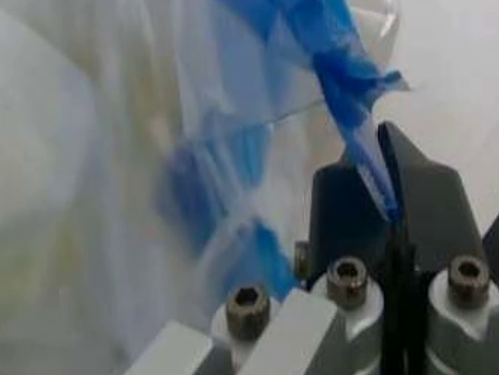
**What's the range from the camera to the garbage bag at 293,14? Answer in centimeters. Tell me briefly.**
The garbage bag at 293,14 sits about 12.8 cm away.

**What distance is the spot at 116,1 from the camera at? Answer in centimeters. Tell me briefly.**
Its depth is about 27.7 cm.

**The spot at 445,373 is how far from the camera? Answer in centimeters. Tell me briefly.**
Looks like 8.6 cm.

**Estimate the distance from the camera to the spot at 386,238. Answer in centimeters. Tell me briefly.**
Somewhere near 10.4 cm.

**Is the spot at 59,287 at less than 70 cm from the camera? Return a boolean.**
True

